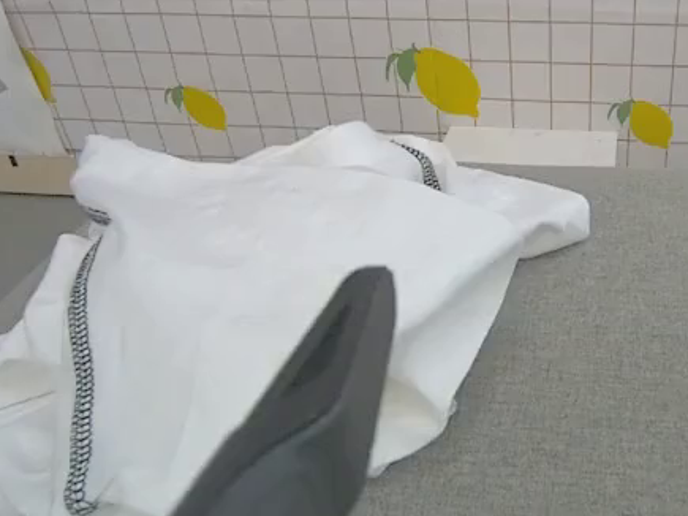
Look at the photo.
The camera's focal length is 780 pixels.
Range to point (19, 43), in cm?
113.4 centimeters.

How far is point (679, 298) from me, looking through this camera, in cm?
31.8 centimeters.

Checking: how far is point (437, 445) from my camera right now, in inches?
11.0 inches.

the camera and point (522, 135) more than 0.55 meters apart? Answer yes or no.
Yes.

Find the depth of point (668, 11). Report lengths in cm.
81.8 centimeters.

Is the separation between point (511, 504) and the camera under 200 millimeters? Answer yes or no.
No.

